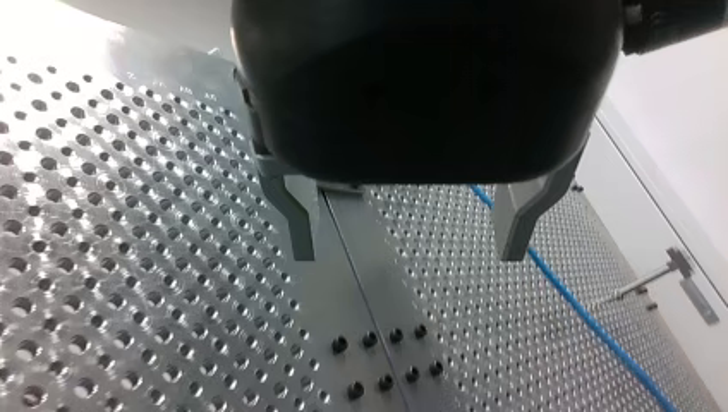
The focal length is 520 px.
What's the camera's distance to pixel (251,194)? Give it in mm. The range from the camera to pixel (251,194) is 366 mm.
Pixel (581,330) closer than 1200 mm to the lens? yes
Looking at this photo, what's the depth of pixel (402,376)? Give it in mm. Along the camera's viewing axis, pixel (402,376) is 371 mm out.
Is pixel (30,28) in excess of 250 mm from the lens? yes
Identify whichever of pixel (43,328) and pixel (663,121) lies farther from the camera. Checking pixel (43,328) against pixel (663,121), the farther from the camera turns out to be pixel (663,121).
